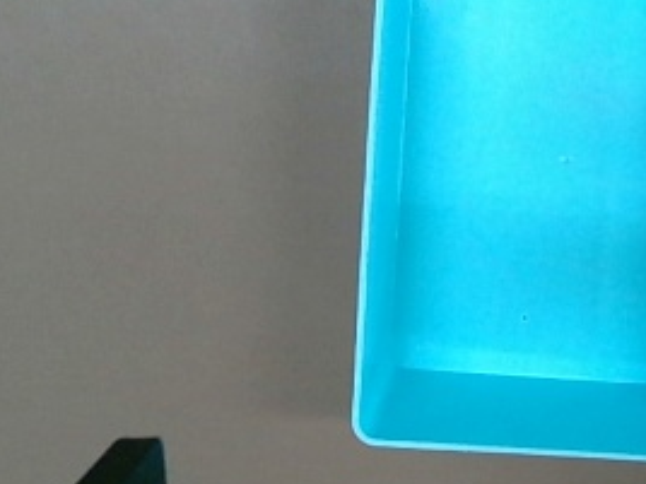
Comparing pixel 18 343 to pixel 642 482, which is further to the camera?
pixel 18 343

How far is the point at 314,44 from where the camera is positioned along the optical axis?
61.3cm

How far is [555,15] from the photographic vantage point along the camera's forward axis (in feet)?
1.916

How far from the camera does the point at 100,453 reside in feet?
2.290

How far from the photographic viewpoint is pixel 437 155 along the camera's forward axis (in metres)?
0.617

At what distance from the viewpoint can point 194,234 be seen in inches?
25.73

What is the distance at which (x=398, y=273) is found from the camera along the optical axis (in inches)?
25.06

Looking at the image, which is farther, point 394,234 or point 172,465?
point 172,465

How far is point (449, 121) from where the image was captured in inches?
24.03

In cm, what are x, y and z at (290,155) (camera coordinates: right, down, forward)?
(-2.0, -5.8, 63.1)

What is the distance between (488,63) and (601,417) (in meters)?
0.239

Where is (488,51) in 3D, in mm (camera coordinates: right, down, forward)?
(107, -125, 596)

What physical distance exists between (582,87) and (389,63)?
137 mm

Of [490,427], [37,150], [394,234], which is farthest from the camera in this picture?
[37,150]

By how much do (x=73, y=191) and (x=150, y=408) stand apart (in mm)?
157

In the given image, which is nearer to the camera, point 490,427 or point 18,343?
point 490,427

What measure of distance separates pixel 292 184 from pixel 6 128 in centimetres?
19.2

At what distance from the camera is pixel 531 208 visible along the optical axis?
0.614 meters

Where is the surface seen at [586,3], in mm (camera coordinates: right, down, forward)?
(170, -155, 579)

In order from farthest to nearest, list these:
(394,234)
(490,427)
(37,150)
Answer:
1. (37,150)
2. (394,234)
3. (490,427)

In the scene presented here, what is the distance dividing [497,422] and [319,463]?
152 mm

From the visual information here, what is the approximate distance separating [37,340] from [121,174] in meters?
0.130

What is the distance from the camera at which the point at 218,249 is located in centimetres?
65.3
